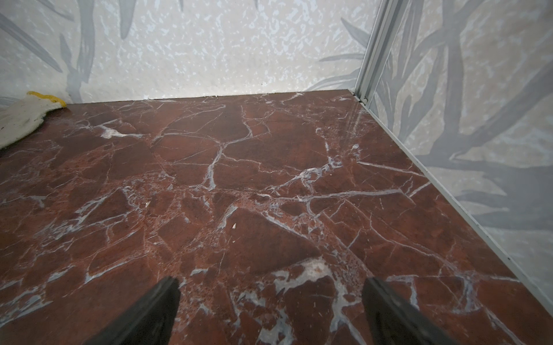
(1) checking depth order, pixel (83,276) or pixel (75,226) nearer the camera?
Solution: Pixel (83,276)
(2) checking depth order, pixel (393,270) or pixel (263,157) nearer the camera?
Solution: Pixel (393,270)
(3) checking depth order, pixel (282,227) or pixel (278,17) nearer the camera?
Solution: Pixel (282,227)
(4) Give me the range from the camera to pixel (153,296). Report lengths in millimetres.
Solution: 79 mm
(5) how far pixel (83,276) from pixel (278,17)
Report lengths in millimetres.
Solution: 434 mm
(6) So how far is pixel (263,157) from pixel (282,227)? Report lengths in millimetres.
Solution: 103 mm
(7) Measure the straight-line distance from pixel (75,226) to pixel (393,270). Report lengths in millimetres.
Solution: 312 mm
